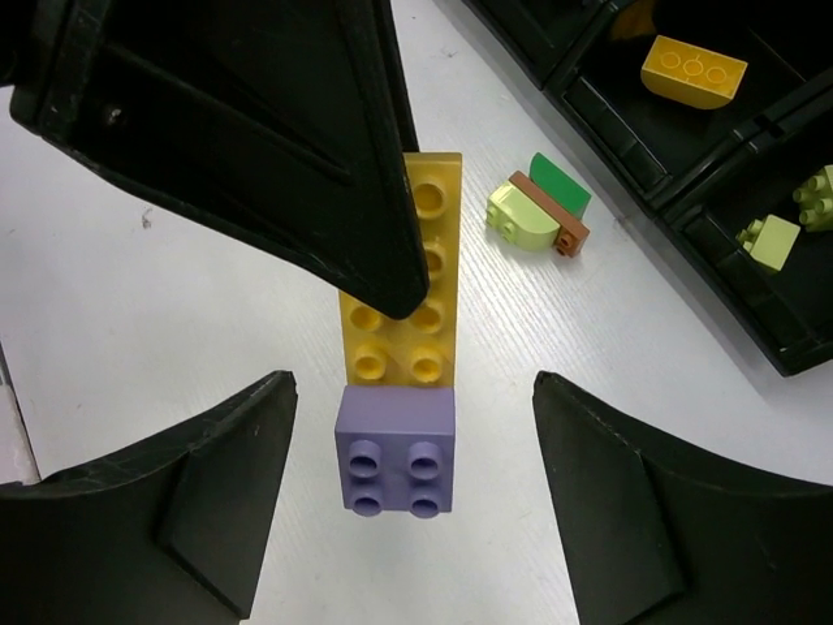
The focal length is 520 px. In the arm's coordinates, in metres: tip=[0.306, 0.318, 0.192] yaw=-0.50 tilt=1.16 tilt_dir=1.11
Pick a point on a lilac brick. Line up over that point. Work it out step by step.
Lilac brick: at (395, 430)
Spot straight below the gripper: (412, 382)
Gap right in the picture ≈ -0.004 m
Gap up in the picture ≈ -0.014 m
Picture right, in the arm's axes = (cos(yaw), sin(yaw)) = (cos(-0.50), sin(-0.50)) = (0.878, -0.479)
Picture up, in the arm's axes = (-sin(yaw), cos(yaw)) = (0.479, 0.878)
Move = gap right × picture right + gap up × picture up = -0.004 × (0.878, -0.479) + (-0.014) × (0.479, 0.878) = (-0.010, -0.010) m
New position = tip + move = (0.306, 0.318) + (-0.010, -0.010) = (0.296, 0.308) m
Length of the move = √((-0.010)² + (-0.010)²) = 0.014 m
Lined up to begin with (within 0.02 m)? 0.014 < 0.02, so yes
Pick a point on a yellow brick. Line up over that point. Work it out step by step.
Yellow brick: at (388, 352)
Spot straight below the gripper: (412, 382)
Gap right in the picture ≈ -0.006 m
Gap up in the picture ≈ 0.006 m
Picture right, in the arm's axes = (cos(yaw), sin(yaw)) = (cos(-0.50), sin(-0.50)) = (0.878, -0.479)
Picture up, in the arm's axes = (-sin(yaw), cos(yaw)) = (0.479, 0.878)
Move = gap right × picture right + gap up × picture up = -0.006 × (0.878, -0.479) + 0.006 × (0.479, 0.878) = (-0.002, 0.008) m
New position = tip + move = (0.306, 0.318) + (-0.002, 0.008) = (0.304, 0.326) m
Length of the move = √((-0.002)² + 0.008²) = 0.008 m
Lined up to begin with (within 0.02 m)? 0.008 < 0.02, so yes
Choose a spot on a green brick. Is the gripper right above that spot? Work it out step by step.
Green brick: at (544, 172)
Spot straight below the gripper: (412, 382)
Gap right in the picture ≈ 0.071 m
Gap up in the picture ≈ 0.162 m
Picture right, in the arm's axes = (cos(yaw), sin(yaw)) = (cos(-0.50), sin(-0.50)) = (0.878, -0.479)
Picture up, in the arm's axes = (-sin(yaw), cos(yaw)) = (0.479, 0.878)
Move = gap right × picture right + gap up × picture up = 0.071 × (0.878, -0.479) + 0.162 × (0.479, 0.878) = (0.140, 0.108) m
New position = tip + move = (0.306, 0.318) + (0.140, 0.108) = (0.446, 0.426) m
Length of the move = √(0.140² + 0.108²) = 0.177 m
Lined up (within 0.02 m)? 0.177 ≥ 0.02, so no
